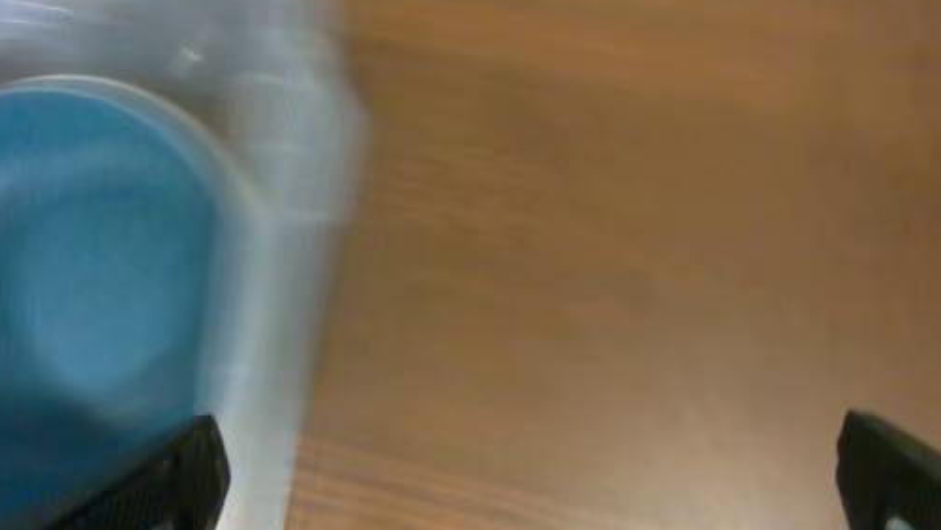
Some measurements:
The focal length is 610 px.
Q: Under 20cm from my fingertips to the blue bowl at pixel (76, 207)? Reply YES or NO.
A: NO
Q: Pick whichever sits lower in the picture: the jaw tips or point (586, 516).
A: point (586, 516)
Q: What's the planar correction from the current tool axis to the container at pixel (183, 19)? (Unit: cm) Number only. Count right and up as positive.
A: -20.3, 3.3
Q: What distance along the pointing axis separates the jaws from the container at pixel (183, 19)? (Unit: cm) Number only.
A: 30.8
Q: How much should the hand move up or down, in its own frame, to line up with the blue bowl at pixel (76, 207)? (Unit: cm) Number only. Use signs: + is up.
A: -5.4
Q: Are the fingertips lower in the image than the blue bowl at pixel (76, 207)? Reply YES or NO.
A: YES
